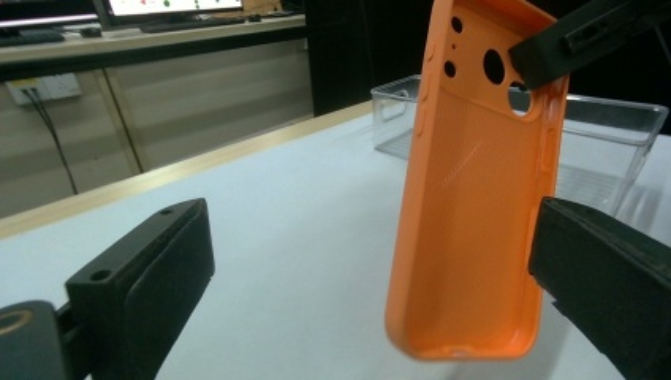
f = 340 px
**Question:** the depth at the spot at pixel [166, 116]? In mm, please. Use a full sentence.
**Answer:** The camera is separated from the spot at pixel [166, 116] by 1395 mm.

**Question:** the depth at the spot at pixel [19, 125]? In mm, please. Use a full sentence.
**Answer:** The camera is separated from the spot at pixel [19, 125] by 1073 mm.

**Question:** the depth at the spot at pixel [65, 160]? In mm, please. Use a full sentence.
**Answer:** The camera is separated from the spot at pixel [65, 160] by 1189 mm.

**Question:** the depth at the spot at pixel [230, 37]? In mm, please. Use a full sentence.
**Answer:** The camera is separated from the spot at pixel [230, 37] by 1120 mm.

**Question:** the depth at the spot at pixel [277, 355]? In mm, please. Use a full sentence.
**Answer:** The camera is separated from the spot at pixel [277, 355] by 193 mm.

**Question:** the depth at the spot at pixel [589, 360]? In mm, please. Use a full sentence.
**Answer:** The camera is separated from the spot at pixel [589, 360] by 181 mm.

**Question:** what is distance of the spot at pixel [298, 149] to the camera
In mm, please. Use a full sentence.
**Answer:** The photo places the spot at pixel [298, 149] at a depth of 442 mm.

